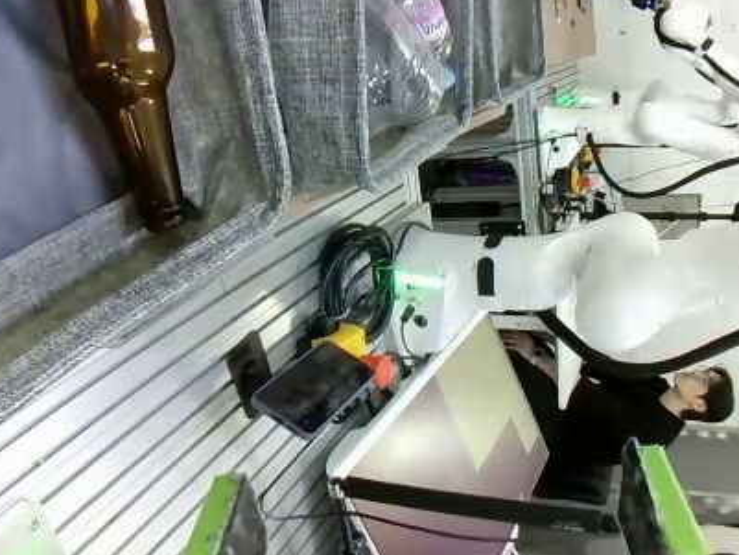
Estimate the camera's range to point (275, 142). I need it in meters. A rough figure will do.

0.37

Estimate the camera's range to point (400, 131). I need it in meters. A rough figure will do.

0.60

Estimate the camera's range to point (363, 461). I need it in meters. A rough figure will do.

0.85

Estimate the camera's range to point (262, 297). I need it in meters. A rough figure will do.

0.74

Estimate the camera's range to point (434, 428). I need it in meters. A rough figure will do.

1.01

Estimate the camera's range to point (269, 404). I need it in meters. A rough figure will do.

0.63

